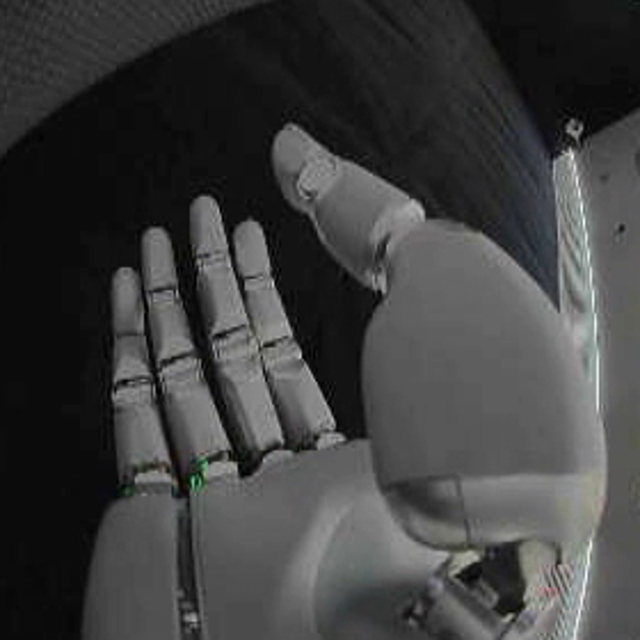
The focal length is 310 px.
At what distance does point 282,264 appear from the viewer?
63.2cm

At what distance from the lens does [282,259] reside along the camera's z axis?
2.065 feet

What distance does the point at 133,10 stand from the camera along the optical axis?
17.1 cm

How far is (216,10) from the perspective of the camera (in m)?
0.261

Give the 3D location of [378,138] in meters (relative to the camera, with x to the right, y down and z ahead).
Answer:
(0.190, -0.480, 0.924)

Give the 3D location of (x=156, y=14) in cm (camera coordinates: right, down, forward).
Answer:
(-15.3, -21.0, 19.6)

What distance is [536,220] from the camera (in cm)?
167.8

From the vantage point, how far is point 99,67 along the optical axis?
187mm

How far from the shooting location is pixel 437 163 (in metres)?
1.101

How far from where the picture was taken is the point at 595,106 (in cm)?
177.7

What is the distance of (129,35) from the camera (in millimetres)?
188
